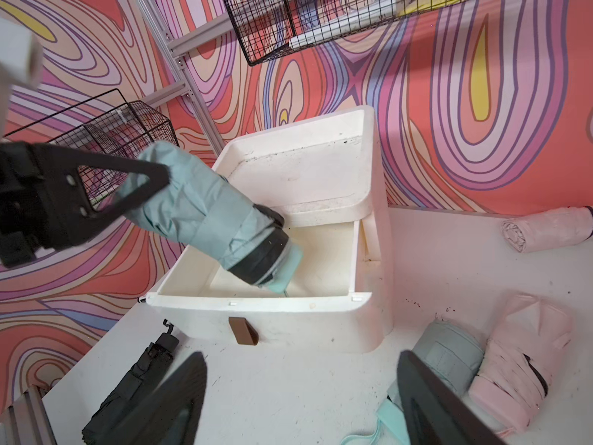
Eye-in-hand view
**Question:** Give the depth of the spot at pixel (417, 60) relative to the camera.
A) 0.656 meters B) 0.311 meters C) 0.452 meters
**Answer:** C) 0.452 meters

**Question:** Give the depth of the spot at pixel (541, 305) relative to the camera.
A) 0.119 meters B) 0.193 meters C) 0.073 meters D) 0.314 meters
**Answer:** D) 0.314 meters

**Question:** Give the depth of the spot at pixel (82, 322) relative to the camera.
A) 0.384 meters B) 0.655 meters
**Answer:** B) 0.655 meters

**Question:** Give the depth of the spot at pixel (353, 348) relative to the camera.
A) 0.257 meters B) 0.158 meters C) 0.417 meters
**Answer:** A) 0.257 meters

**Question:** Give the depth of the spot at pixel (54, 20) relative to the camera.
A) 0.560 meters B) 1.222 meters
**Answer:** A) 0.560 meters

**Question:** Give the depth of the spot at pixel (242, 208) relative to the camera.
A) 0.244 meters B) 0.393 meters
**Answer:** A) 0.244 meters

